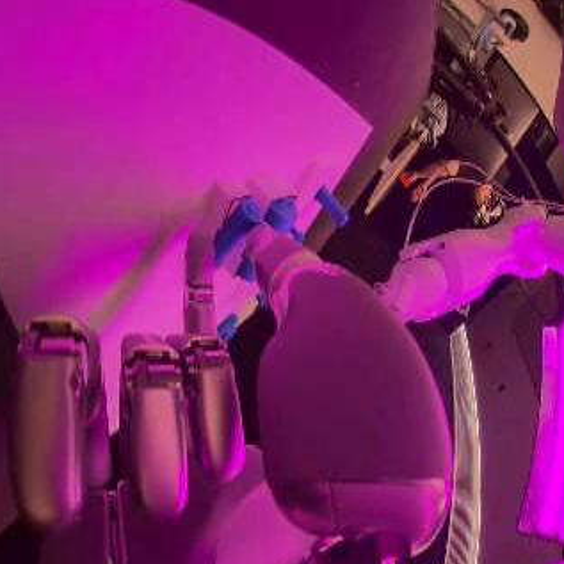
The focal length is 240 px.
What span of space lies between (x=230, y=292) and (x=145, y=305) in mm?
138

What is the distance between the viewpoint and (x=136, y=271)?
11.3 centimetres

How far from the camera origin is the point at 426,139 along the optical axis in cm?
139.0

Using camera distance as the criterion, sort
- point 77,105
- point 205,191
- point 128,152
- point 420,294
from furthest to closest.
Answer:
point 420,294, point 205,191, point 128,152, point 77,105

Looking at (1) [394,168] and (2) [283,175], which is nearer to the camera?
(2) [283,175]

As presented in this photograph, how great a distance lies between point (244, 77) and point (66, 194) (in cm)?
7.9

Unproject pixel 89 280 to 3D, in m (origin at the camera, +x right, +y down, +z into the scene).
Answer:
(-0.086, -0.003, 0.086)

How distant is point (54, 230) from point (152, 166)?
0.042 m

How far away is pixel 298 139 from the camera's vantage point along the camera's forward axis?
16.3 cm

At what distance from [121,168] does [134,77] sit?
0.090ft

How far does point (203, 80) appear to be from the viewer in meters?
0.075

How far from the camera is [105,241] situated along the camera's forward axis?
8.3cm

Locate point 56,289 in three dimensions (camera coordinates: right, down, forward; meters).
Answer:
(-0.093, 0.000, 0.071)

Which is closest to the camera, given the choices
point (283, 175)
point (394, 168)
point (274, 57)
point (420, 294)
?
point (274, 57)

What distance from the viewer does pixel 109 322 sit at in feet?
0.385

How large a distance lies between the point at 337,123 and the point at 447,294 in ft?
1.111

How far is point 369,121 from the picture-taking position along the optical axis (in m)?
0.278

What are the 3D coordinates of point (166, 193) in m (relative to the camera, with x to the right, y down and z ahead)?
(-0.051, -0.033, 0.098)

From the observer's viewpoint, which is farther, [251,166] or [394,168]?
[394,168]

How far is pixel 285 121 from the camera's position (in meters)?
0.136

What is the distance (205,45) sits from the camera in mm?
66

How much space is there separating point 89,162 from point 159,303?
108 mm

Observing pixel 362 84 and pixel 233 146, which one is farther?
pixel 362 84
